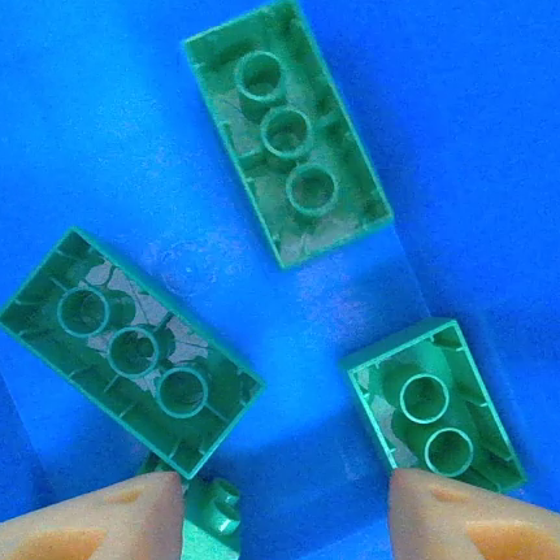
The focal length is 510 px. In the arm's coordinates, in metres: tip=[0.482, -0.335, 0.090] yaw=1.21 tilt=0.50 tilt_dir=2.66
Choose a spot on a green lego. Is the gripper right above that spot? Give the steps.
Green lego: pixel (274, 104)
Where the gripper would land: (270, 433)
Offset right in the picture ≈ 0.000 m
Offset up in the picture ≈ 0.090 m
Picture right, in the arm's axes = (cos(yaw), sin(yaw)) = (cos(1.21), sin(1.21)) = (0.353, 0.936)
Picture up, in the arm's axes = (-sin(yaw), cos(yaw)) = (-0.936, 0.353)
Move = offset right × picture right + offset up × picture up = 0.000 × (0.353, 0.936) + 0.090 × (-0.936, 0.353) = (-0.084, 0.032) m
Target = tip + move = (0.482, -0.335) + (-0.084, 0.032) = (0.398, -0.303) m
Distance to move = √((-0.084)² + 0.032²) = 0.090 m
Lined up (within 0.02 m)? 0.090 ≥ 0.02, so no
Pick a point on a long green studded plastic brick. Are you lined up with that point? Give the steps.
Long green studded plastic brick: pixel (86, 312)
Where the gripper would land: (270, 433)
Offset right in the picture ≈ -0.050 m
Offset up in the picture ≈ 0.036 m
Picture right, in the arm's axes = (cos(yaw), sin(yaw)) = (cos(1.21), sin(1.21)) = (0.353, 0.936)
Picture up, in the arm's axes = (-sin(yaw), cos(yaw)) = (-0.936, 0.353)
Move = offset right × picture right + offset up × picture up = -0.050 × (0.353, 0.936) + 0.036 × (-0.936, 0.353) = (-0.051, -0.034) m
Target = tip + move = (0.482, -0.335) + (-0.051, -0.034) = (0.431, -0.369) m
Distance to move = √((-0.051)² + (-0.034)²) = 0.061 m
Lined up (within 0.02 m)? 0.061 ≥ 0.02, so no
